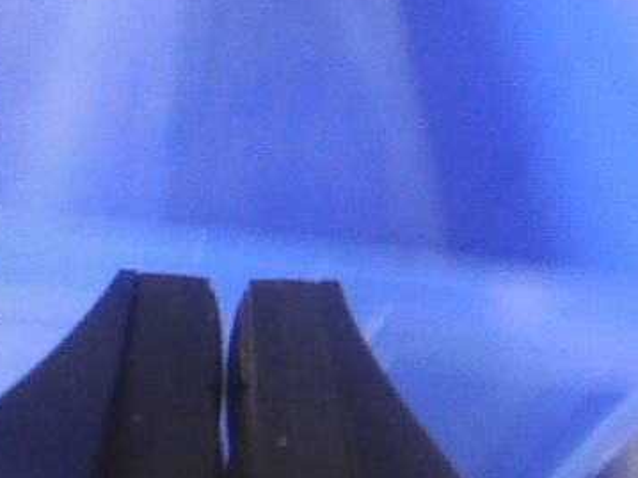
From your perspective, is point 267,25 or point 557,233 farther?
point 267,25

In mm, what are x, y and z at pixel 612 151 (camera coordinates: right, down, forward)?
(96, -30, 306)

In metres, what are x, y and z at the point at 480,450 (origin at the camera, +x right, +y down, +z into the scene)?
(0.046, 0.061, 0.276)

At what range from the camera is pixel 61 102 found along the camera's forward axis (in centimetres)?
44.9

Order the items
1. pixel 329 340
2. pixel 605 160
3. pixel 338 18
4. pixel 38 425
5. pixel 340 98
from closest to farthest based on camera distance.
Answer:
pixel 38 425, pixel 329 340, pixel 605 160, pixel 340 98, pixel 338 18

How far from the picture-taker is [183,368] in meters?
0.10

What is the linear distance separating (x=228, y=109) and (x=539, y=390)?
272 millimetres

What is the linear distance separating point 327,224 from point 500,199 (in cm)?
8.8

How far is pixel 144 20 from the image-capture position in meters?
0.51

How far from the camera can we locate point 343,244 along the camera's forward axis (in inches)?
16.98

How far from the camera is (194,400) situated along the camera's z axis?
9.2 cm

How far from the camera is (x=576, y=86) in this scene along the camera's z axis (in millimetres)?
333

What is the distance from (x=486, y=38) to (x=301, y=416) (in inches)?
14.15

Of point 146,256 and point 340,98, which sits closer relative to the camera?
point 146,256

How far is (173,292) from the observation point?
112mm

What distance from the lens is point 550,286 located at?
22.1cm

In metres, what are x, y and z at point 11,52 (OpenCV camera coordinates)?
(-0.169, -0.102, 0.463)

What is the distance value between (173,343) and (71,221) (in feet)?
1.04

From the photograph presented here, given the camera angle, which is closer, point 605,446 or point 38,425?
point 38,425

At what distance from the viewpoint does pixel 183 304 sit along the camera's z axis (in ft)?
0.36

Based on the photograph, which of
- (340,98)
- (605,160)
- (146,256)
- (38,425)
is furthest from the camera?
(340,98)

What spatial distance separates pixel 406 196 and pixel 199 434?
14.95 inches

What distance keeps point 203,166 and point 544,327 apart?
10.23 inches
